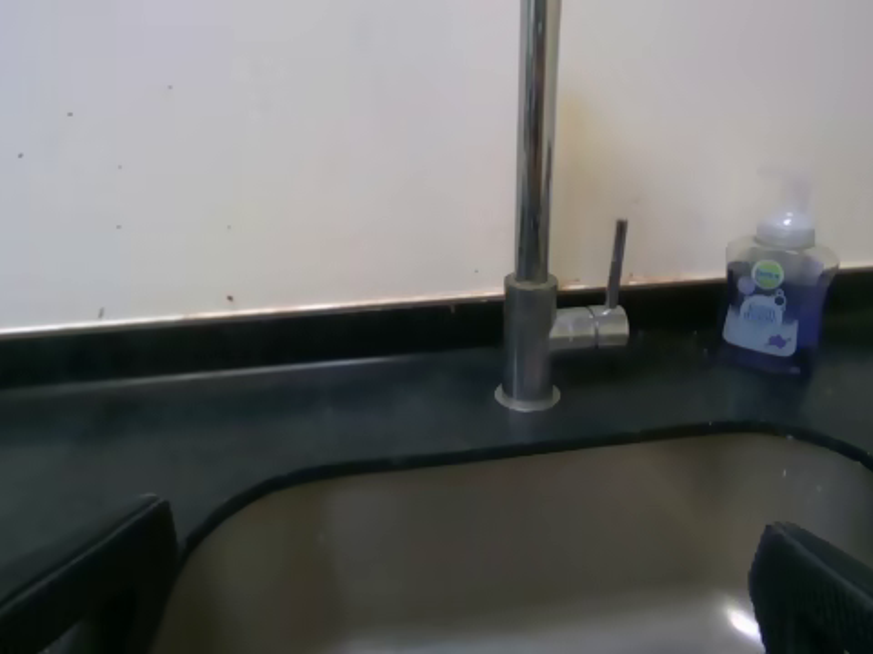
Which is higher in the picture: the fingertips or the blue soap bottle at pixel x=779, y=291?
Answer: the blue soap bottle at pixel x=779, y=291
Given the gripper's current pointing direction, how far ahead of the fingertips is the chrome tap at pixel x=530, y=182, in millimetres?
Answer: ~308mm
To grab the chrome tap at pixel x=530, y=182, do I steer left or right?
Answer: right
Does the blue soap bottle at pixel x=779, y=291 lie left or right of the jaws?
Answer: right
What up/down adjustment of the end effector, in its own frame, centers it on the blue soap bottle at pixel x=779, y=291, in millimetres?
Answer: down: 110mm
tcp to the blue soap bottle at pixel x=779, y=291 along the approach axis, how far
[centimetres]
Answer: ~34.8cm
